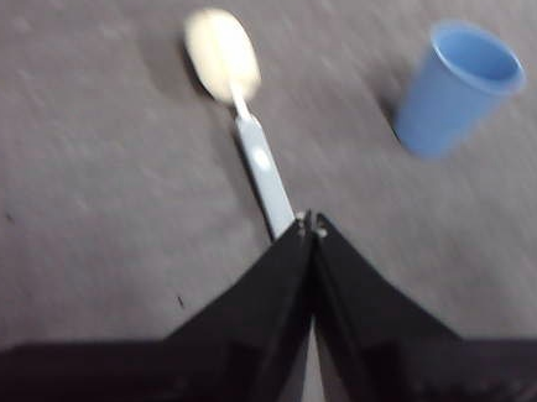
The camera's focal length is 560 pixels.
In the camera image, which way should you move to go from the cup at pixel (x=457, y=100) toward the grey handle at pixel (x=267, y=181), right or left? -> left
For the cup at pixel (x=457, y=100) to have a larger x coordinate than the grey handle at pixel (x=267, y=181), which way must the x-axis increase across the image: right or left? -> right
